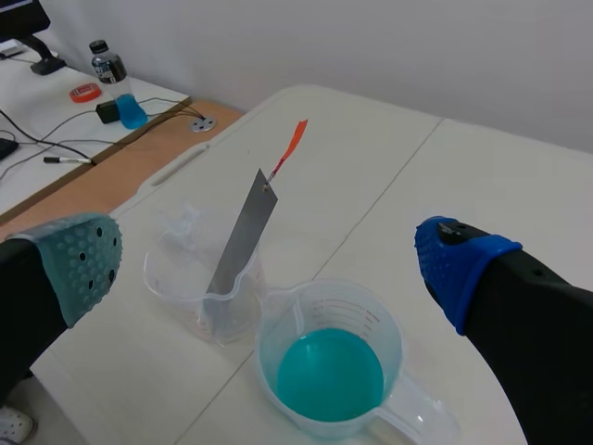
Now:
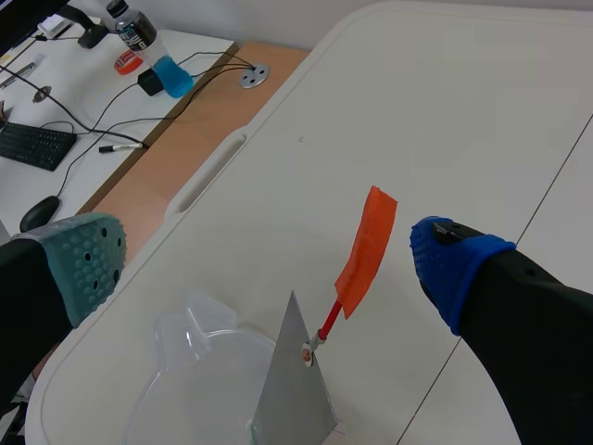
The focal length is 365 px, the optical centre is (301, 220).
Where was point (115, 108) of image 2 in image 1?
[65, 128]
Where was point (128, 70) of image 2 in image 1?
[83, 100]
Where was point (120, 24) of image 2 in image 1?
[97, 60]
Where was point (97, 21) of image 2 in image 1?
[55, 54]
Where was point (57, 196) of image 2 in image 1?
out of view
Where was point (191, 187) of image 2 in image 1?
[161, 174]
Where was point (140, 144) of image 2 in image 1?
[89, 160]
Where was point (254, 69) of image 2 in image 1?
[204, 119]
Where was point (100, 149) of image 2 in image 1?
[45, 159]
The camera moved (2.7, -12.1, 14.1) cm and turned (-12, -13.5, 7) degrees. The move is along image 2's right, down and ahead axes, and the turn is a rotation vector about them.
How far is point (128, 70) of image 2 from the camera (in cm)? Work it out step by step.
In image 1: (83, 100)
Lens distortion: small
With the camera's turn undone = (83, 100) rotated by (12, 13.5, -7) degrees = (158, 50)
Shift in x = 158 - 128 = 30 px
Pixels from centre = 158 - 301 = -143 px
Depth = (focal length · move right - pixels from centre · move ahead) / shift = (365 · 2.7 - (-143) · 14.1) / 30 = (985.5 - (-2016.3)) / 30 = 3001.8 / 30 = 100.1 cm
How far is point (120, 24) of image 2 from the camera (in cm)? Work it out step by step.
In image 1: (97, 60)
Lens distortion: small
With the camera's turn undone = (97, 60) rotated by (12, 13.5, -7) degrees = (161, 5)
Shift in x = 161 - 120 = 41 px
Pixels from centre = 161 - 301 = -140 px
Depth = (focal length · move right - pixels from centre · move ahead) / shift = (365 · 2.7 - (-140) · 14.1) / 41 = (985.5 - (-1974)) / 41 = 2959.5 / 41 = 72.2 cm
